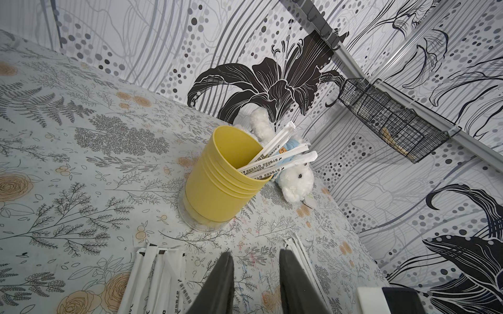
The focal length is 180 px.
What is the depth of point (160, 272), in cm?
24.2
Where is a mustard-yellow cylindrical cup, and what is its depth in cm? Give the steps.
Position in the image: (220, 190)
Edge pixels: (194, 166), (251, 197)
Span in pixels = √((251 − 194)² + (197 − 166)²) = 65 px
Physical span ≈ 9.8 cm
Distance = focal length × physical span ÷ span in pixels = 180 × 9.8 ÷ 65 = 27.1 cm
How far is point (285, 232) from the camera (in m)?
0.454
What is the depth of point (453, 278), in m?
0.539
